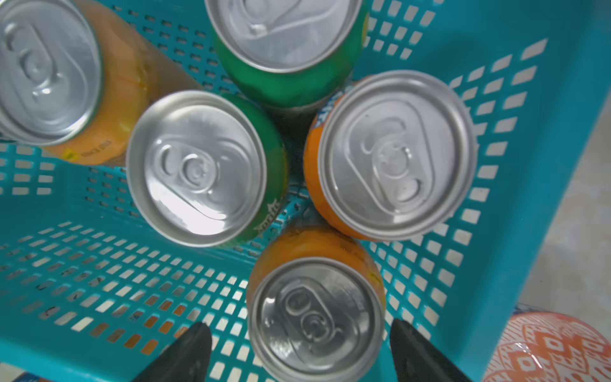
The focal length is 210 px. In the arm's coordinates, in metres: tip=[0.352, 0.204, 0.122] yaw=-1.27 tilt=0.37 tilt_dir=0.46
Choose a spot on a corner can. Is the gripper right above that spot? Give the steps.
Corner can: at (318, 318)
Where the gripper would land: (303, 324)
Gap right in the picture ≈ 0.006 m
Gap up in the picture ≈ 0.011 m
Picture right, in the arm's axes = (cos(yaw), sin(yaw)) = (cos(-1.27), sin(-1.27)) = (0.296, -0.955)
Picture up, in the arm's axes = (-sin(yaw), cos(yaw)) = (0.955, 0.296)
Move = gap right × picture right + gap up × picture up = 0.006 × (0.296, -0.955) + 0.011 × (0.955, 0.296) = (0.012, -0.002) m
Goal = tip + move = (0.352, 0.204) + (0.012, -0.002) = (0.364, 0.202) m
Distance to move = √(0.012² + (-0.002)²) = 0.012 m
Lined up (within 0.02 m)? 0.012 < 0.02, so yes
